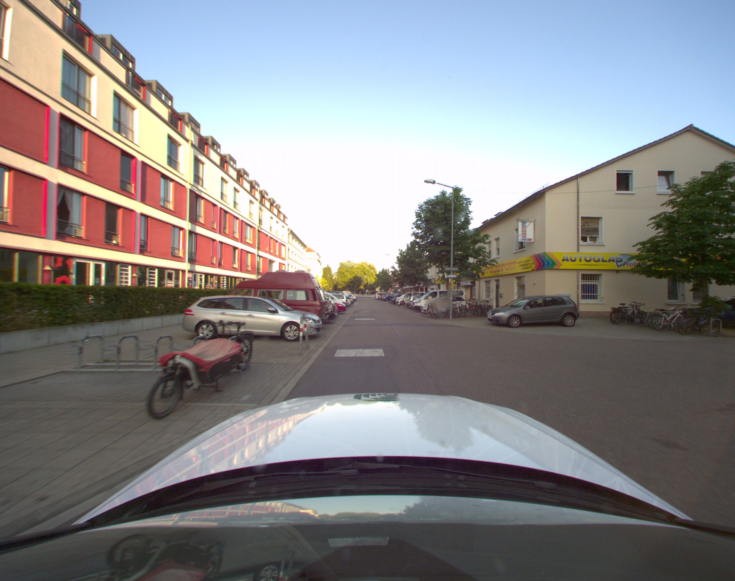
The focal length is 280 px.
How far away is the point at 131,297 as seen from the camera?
33.1 ft

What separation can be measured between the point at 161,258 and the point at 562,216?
1094 inches

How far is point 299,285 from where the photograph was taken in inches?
463

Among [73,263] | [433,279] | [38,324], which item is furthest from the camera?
[433,279]

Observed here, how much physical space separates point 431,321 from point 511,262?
859cm

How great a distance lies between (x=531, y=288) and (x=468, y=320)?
5.47 meters

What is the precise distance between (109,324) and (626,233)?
26.1 metres

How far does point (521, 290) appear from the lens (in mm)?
20178

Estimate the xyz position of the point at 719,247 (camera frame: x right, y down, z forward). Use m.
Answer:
(15.00, -1.76, 11.88)

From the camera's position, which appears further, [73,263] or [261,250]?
[261,250]

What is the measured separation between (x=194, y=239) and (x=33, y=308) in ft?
64.4

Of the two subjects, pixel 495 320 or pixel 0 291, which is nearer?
pixel 0 291

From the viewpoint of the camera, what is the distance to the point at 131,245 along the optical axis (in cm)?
1798

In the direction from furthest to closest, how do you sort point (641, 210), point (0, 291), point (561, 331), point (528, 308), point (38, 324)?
point (641, 210)
point (528, 308)
point (561, 331)
point (38, 324)
point (0, 291)

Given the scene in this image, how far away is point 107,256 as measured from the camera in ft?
53.5

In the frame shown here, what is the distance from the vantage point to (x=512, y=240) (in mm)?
20820

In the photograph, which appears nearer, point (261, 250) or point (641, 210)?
point (641, 210)

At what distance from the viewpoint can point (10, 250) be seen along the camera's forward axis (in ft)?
38.9

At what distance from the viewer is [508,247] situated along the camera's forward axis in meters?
21.6

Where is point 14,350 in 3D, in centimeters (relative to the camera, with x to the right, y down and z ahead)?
(-868, 147, 667)

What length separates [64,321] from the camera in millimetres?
7964

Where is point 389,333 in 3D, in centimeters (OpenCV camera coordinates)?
(68, 177, 1097)

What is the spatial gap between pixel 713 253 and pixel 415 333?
14604mm
